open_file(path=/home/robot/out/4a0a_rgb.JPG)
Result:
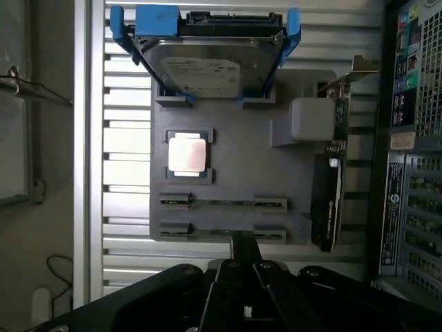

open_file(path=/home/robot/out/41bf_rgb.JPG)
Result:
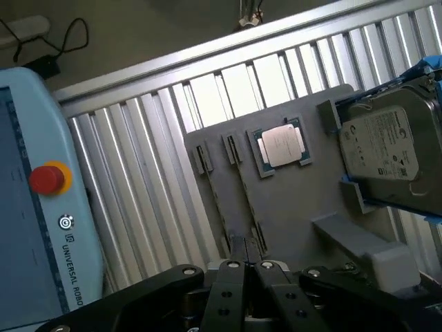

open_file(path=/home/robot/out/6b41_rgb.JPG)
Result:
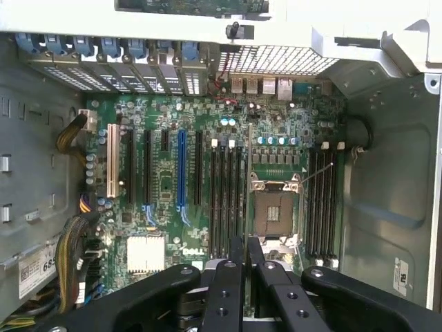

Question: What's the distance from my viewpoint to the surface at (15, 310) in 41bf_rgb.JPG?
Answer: Depth: 30.5 cm.

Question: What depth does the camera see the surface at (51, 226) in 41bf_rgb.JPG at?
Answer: Depth: 29.5 cm.

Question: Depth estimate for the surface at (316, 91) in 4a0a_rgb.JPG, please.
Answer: About 28.1 cm from the camera.

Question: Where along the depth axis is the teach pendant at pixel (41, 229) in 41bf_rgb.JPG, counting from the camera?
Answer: Around 29.9 cm.

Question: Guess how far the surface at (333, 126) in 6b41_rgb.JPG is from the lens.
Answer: Somewhere near 34.4 cm.

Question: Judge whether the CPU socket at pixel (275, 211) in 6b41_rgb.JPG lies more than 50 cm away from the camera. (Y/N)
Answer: N

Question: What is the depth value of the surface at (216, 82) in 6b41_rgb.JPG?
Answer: Estimated at 32.1 cm.

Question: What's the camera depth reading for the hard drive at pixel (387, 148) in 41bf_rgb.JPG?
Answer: Its depth is about 22.9 cm.

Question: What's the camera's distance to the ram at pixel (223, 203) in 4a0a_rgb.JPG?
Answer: That's 32.3 cm.

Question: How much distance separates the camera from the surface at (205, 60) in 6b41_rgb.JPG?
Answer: Maybe 22.5 cm.

